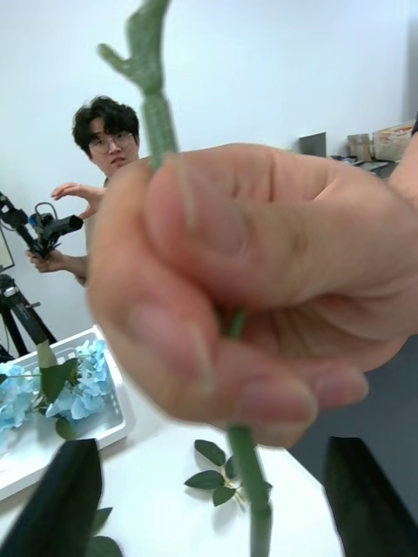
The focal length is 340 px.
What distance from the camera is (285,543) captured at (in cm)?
41.9

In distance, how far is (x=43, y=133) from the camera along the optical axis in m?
1.774

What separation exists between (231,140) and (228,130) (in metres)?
0.064

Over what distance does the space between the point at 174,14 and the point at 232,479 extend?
229.4cm

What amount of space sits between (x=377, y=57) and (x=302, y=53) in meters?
0.662

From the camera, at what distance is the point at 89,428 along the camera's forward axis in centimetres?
65.4

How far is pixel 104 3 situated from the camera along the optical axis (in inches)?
66.51

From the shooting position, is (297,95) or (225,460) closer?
(225,460)

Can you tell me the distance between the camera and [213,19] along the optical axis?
2008 millimetres

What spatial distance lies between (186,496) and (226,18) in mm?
2442

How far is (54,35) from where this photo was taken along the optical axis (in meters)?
1.652

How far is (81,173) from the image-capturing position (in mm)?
1908

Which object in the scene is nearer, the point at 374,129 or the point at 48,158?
the point at 48,158

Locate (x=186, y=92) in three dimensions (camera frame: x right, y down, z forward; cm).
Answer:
(-10.9, -115.0, 208.9)

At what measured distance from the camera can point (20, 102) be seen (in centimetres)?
168.8

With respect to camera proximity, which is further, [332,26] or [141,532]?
[332,26]

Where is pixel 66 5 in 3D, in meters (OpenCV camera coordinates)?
(-0.666, -1.326, 1.636)
